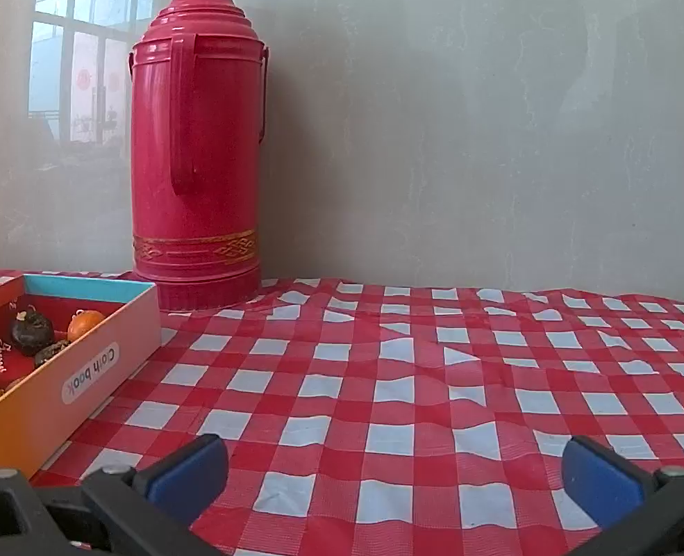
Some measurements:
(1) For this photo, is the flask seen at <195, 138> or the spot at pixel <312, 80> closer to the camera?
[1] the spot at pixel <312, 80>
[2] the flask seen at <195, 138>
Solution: [2]
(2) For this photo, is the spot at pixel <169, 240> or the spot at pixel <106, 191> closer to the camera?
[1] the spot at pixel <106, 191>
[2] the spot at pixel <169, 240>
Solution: [2]
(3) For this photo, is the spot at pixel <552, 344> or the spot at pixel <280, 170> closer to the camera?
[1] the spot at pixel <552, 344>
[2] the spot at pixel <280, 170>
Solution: [1]
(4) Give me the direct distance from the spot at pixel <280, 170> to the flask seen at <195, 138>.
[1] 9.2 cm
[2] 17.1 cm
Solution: [2]
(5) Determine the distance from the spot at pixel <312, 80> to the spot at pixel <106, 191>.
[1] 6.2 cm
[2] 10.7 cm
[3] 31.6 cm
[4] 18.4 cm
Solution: [3]
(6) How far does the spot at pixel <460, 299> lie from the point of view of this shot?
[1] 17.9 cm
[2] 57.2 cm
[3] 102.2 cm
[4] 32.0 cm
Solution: [2]
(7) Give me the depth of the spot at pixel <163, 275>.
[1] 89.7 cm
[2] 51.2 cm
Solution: [2]
